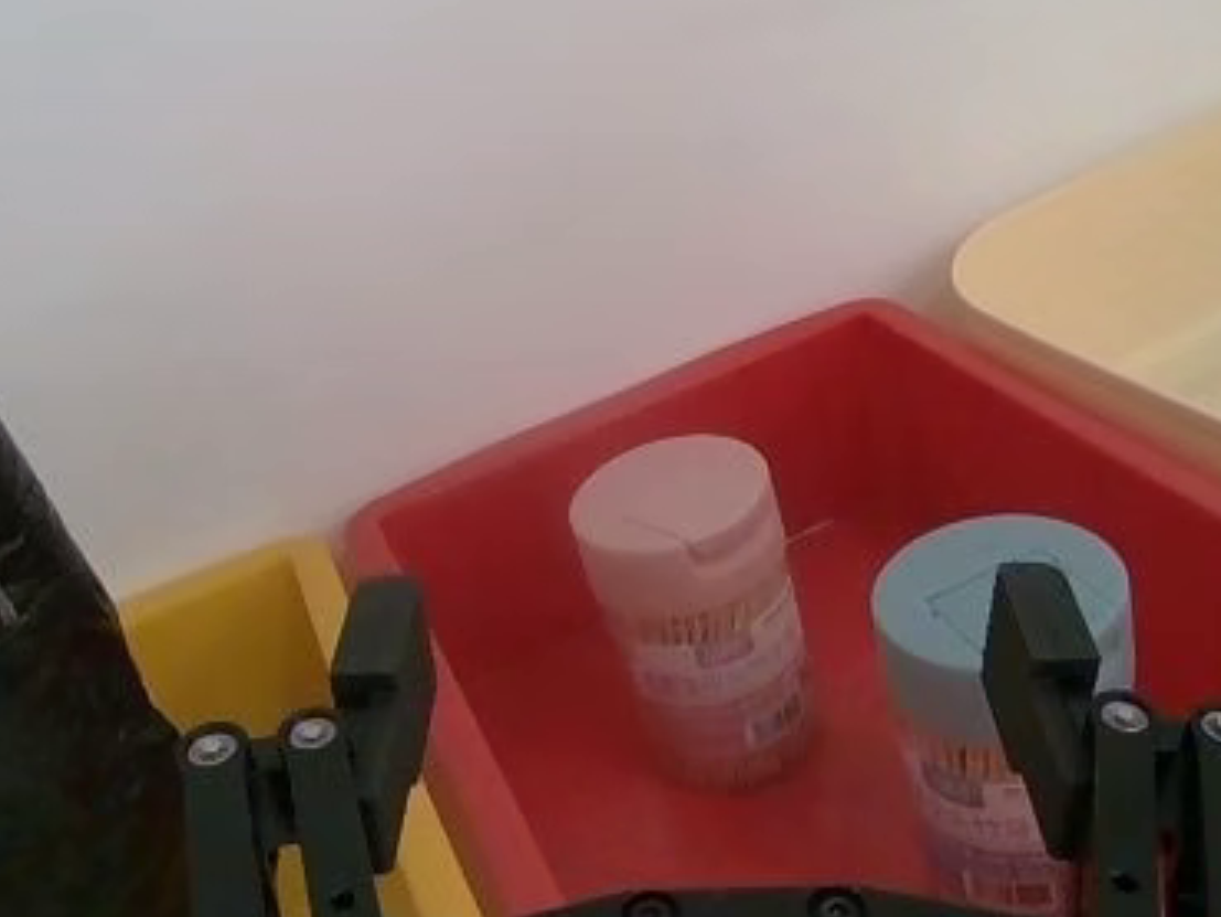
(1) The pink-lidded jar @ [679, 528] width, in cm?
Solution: 4.6 cm
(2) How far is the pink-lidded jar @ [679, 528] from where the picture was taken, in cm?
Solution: 30.8 cm
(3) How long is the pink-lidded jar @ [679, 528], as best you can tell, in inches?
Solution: 3.6 in
